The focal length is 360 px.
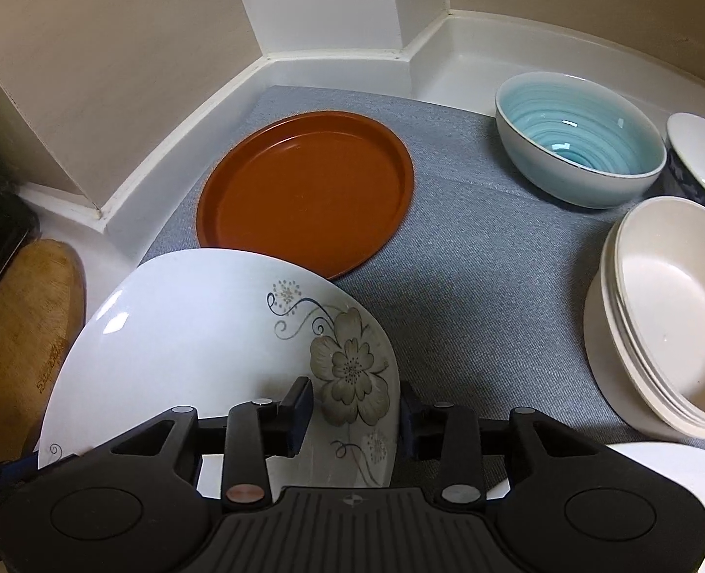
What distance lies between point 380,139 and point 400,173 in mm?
36

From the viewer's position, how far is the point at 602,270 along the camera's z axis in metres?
0.139

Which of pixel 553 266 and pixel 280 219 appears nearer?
pixel 553 266

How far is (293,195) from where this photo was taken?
250 millimetres

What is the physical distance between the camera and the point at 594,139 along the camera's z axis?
215 mm

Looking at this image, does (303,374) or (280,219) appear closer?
(303,374)

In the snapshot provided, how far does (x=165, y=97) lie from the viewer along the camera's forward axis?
243 millimetres

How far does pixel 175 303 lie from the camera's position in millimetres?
186

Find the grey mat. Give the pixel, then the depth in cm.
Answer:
(480, 292), 19.1 cm

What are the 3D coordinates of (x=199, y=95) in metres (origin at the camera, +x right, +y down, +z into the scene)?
(-0.133, -0.170, 0.272)

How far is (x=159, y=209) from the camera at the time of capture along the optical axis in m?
0.264

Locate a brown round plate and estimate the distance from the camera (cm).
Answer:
(304,189), 25.1 cm

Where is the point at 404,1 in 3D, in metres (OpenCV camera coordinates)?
(0.043, -0.236, 0.234)

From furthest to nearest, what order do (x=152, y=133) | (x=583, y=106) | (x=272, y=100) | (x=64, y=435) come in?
(x=272, y=100)
(x=152, y=133)
(x=583, y=106)
(x=64, y=435)

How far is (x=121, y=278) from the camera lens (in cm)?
26.1

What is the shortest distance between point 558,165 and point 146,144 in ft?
0.954

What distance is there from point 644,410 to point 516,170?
0.582ft

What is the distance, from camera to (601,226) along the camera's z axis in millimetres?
195

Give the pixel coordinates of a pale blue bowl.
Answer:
(578, 136)

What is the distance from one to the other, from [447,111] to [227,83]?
0.201 meters
